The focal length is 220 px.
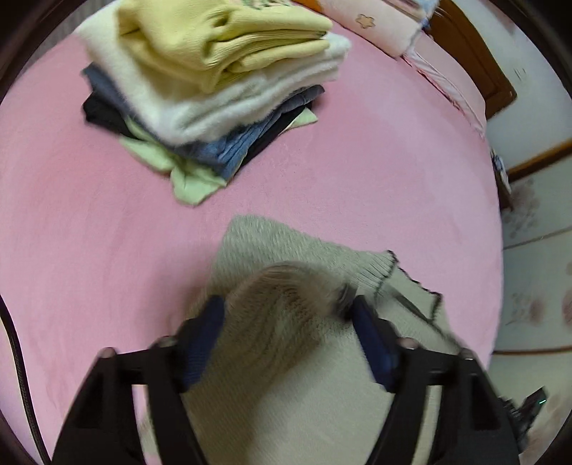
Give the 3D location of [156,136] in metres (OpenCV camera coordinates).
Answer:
(-0.127, -0.105, 0.175)

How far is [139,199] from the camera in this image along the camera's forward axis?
0.644ft

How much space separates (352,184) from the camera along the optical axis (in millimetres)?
290

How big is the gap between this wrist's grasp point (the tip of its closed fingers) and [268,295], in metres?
0.071

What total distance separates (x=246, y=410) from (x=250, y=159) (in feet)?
0.906

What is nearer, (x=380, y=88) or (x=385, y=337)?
(x=385, y=337)

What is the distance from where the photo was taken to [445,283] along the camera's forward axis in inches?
12.59

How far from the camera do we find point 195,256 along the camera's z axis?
0.671ft

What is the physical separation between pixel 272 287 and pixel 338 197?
0.148m

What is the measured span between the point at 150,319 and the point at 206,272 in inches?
2.95

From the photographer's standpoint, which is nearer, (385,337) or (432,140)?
(385,337)

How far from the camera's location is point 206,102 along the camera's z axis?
0.142 metres

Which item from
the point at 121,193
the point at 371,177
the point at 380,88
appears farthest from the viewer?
the point at 380,88

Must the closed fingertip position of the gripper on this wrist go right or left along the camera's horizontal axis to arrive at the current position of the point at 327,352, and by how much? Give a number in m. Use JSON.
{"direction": "right", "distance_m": 0.046}

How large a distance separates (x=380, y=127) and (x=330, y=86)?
4.85 inches

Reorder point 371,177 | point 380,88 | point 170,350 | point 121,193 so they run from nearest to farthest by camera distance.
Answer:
point 170,350 < point 121,193 < point 371,177 < point 380,88

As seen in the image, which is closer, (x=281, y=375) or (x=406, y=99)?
(x=281, y=375)

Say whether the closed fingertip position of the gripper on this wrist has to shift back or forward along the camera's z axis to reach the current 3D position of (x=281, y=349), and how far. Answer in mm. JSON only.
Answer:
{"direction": "forward", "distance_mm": 70}

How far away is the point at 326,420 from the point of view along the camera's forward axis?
193 millimetres

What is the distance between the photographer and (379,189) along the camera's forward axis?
30.6 cm

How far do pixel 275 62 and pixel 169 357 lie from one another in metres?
0.225

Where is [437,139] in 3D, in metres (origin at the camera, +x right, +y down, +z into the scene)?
(0.413, -0.278, 0.446)

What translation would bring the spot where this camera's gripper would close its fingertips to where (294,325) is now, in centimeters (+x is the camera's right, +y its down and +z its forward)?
(1.0, 4.7, 7.6)

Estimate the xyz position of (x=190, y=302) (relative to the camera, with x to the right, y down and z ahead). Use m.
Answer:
(-0.090, 0.058, 0.193)

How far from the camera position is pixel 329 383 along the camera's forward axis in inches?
8.16

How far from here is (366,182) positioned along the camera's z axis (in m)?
0.300

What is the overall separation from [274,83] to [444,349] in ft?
1.524
